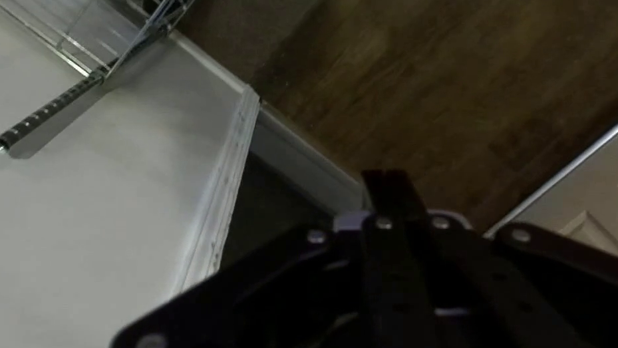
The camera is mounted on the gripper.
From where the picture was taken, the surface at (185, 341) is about 8.7 centimetres away.
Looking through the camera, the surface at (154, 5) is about 121.5 centimetres away.
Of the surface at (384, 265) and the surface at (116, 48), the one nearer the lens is the surface at (384, 265).
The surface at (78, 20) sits 99.3 centimetres from the camera.
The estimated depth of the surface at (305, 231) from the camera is 12.1 centimetres.
